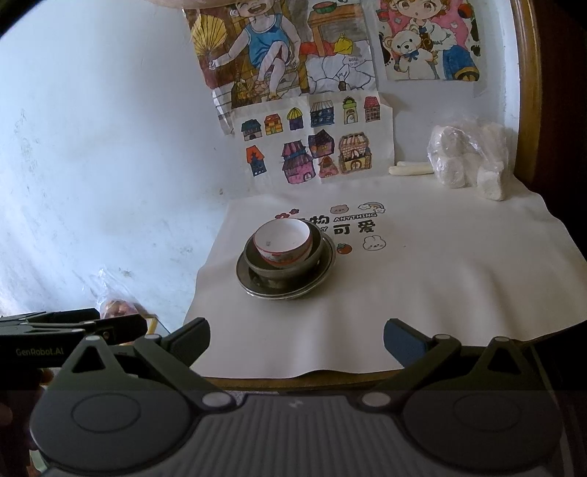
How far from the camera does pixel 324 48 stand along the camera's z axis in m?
0.48

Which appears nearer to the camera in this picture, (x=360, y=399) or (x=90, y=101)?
(x=360, y=399)

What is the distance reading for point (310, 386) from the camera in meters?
0.32

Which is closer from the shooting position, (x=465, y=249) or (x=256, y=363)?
(x=256, y=363)

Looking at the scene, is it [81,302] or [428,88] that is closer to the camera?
[428,88]

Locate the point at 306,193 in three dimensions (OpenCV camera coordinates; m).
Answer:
(0.023, -0.149, 0.677)

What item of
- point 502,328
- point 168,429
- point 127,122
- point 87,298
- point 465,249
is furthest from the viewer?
point 87,298

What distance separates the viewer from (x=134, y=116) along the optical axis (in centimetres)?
57.5

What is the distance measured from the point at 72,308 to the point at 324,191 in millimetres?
1679

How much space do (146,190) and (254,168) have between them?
0.35 meters

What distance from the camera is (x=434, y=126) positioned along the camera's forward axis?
0.54m

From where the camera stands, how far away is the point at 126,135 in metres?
0.61

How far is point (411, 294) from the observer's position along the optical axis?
386mm

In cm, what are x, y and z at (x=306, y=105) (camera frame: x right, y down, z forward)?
(2.1, -34.7, 57.4)

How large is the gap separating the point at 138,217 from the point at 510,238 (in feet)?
3.38

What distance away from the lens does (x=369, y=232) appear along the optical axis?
515mm

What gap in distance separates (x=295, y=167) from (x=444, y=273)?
0.46m

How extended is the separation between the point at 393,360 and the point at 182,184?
697 millimetres

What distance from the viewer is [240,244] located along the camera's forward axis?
0.58 m

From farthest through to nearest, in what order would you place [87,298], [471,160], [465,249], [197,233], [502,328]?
[87,298]
[197,233]
[471,160]
[465,249]
[502,328]

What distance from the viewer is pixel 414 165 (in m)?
0.64

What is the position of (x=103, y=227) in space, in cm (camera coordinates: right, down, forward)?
(-72.7, -9.6, 82.4)

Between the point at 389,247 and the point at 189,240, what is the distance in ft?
2.15
